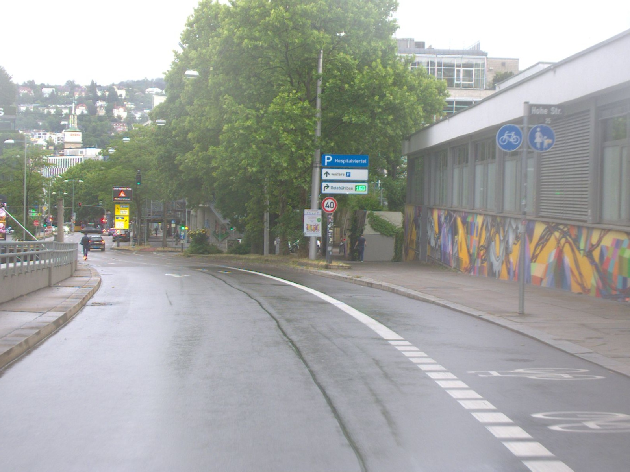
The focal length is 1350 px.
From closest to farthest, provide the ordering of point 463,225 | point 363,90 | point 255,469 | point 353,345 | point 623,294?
point 255,469, point 353,345, point 623,294, point 463,225, point 363,90

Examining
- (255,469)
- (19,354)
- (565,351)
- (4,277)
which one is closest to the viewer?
(255,469)

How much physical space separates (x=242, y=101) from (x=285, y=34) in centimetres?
375

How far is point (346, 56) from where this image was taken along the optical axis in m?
61.1

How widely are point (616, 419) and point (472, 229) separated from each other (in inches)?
1473

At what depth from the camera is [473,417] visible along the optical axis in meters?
10.6

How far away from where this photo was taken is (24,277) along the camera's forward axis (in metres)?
23.7

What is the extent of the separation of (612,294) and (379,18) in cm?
3716

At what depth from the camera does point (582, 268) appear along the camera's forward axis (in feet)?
94.2

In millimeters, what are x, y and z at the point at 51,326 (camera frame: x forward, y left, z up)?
(18296, 3579, -1224)

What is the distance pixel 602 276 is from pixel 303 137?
3084 centimetres

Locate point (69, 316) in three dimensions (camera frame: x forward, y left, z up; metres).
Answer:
(20.50, 3.74, -1.21)

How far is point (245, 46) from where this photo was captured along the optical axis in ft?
193

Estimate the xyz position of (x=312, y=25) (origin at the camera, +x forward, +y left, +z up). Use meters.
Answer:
(57.79, 0.10, 8.96)

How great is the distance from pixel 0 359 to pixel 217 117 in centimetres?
5684

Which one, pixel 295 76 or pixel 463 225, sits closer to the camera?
pixel 463 225

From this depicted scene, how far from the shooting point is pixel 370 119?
57.2m

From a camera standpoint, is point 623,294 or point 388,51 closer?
point 623,294

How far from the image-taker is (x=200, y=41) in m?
71.3

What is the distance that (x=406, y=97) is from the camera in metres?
57.1

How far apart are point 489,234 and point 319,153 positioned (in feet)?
50.9

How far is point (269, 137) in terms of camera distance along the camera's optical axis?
55759mm
